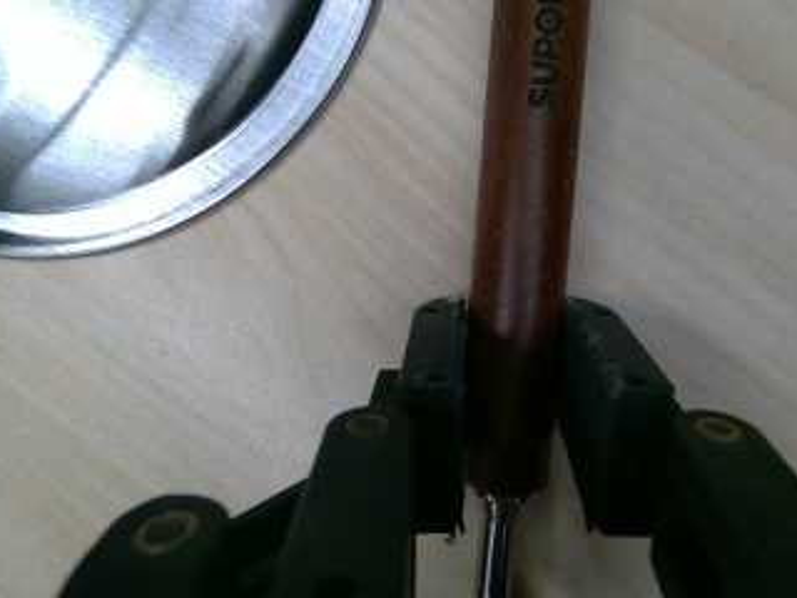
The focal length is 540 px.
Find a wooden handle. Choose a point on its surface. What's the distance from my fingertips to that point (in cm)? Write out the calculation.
Where the fingertips would meet: at (500, 330), depth ≈ 11.2 cm
Wooden handle: at (534, 105), depth ≈ 7.9 cm
Ahead = object depth − fingertip depth = 7.9 − 11.2 = -3.3 cm
Right of the fingertips ≈ 0.2 cm
Down from the fingertips ≈ -3.5 cm
Distance = √(ahead² + right² + down²) = √((-3.3)² + 0.2² + (-3.5)²) = 4.8 cm
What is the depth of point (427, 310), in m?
0.088
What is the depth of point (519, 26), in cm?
7.9
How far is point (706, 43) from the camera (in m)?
0.110
